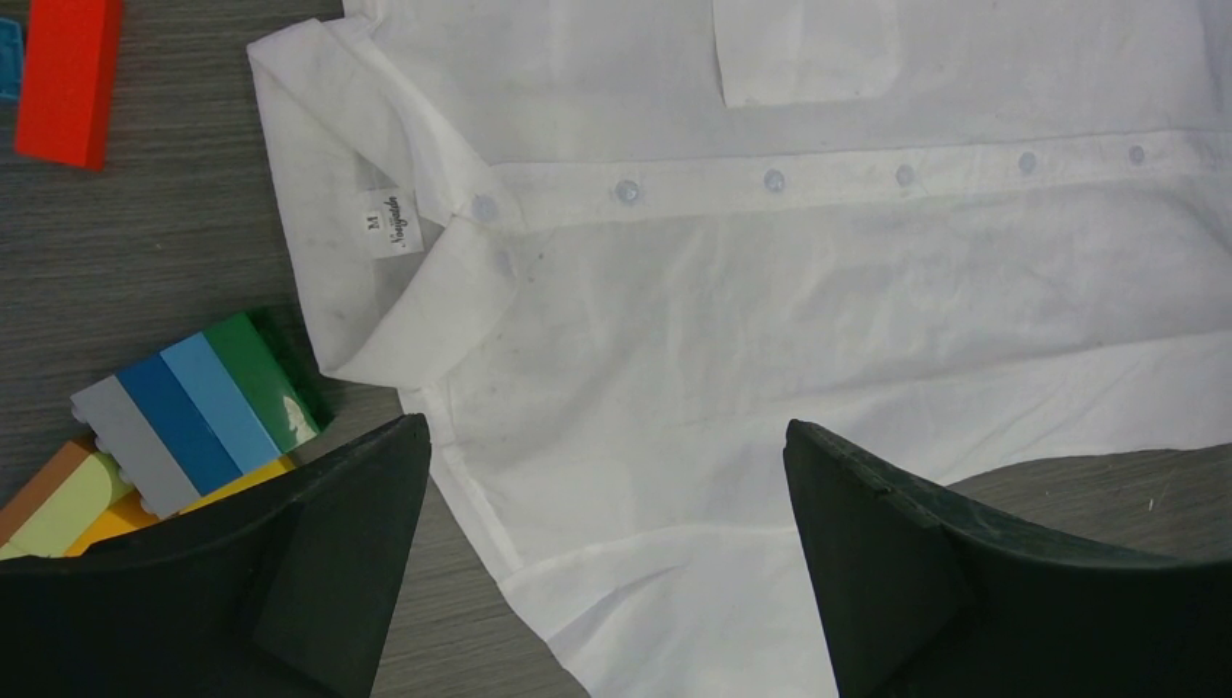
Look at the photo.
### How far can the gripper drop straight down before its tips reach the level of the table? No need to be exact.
The tips are 19 centimeters up.

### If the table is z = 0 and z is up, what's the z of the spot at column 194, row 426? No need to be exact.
It's 3 centimeters up.

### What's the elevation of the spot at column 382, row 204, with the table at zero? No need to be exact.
It's 0 centimeters up.

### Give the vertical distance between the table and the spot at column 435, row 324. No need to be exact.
It's 2 centimeters up.

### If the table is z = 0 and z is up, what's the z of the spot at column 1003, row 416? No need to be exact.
It's 3 centimeters up.

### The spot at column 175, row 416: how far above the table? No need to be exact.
Its height is 3 centimeters.

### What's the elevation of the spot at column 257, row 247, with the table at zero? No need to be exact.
Its height is 0 centimeters.

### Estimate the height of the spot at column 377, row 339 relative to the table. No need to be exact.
It's 3 centimeters up.

